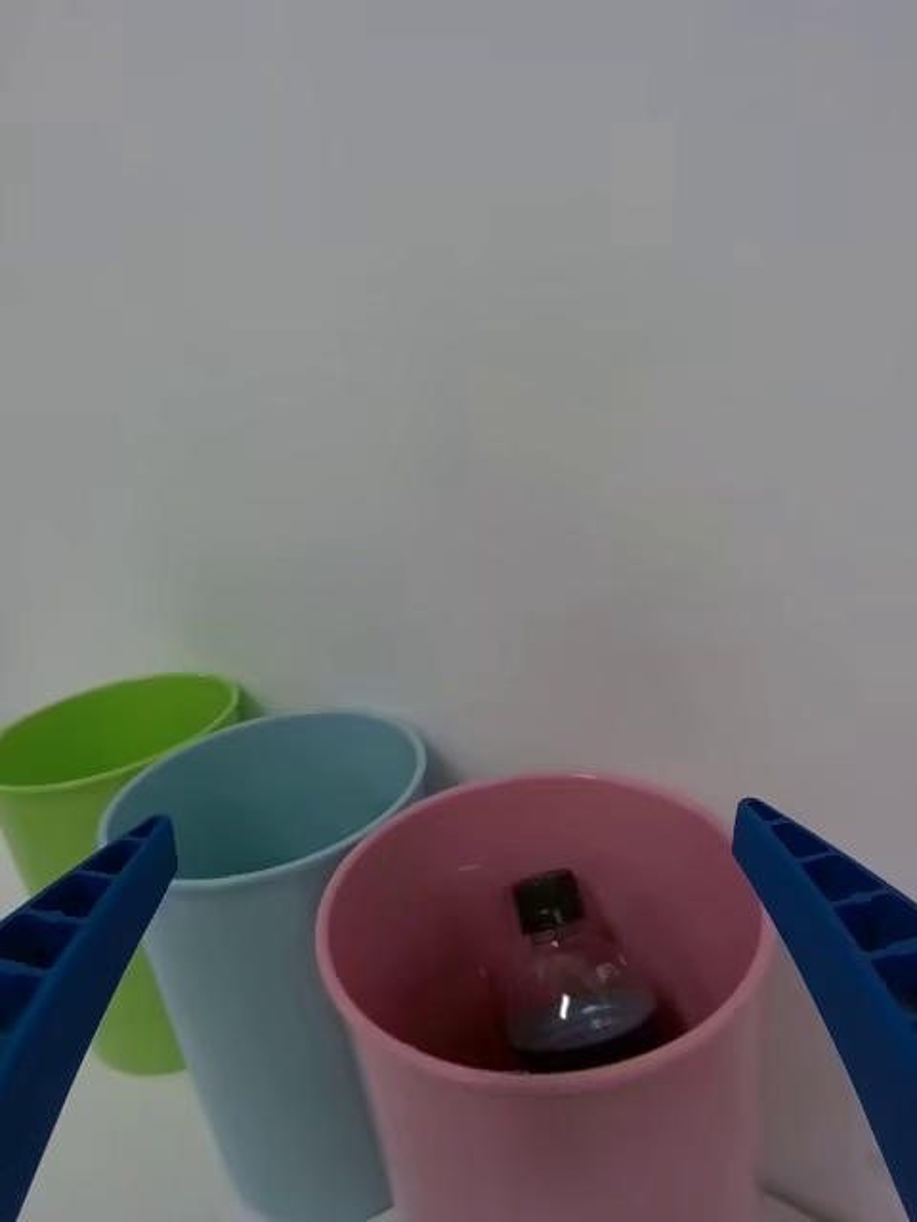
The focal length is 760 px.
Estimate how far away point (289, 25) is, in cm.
33.2
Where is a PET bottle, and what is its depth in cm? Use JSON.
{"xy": [562, 978], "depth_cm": 29.8}
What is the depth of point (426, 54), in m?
0.297
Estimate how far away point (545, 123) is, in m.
0.277
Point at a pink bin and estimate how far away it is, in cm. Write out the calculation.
Pixel: (545, 1127)
Endpoints: (331, 998), (757, 998)
Size in the image = 757 - 331 = 426 px
Real size ≈ 13.2 cm
Depth = focal length × real size / size in the image = 760 × 13.2 / 426 = 23.5 cm
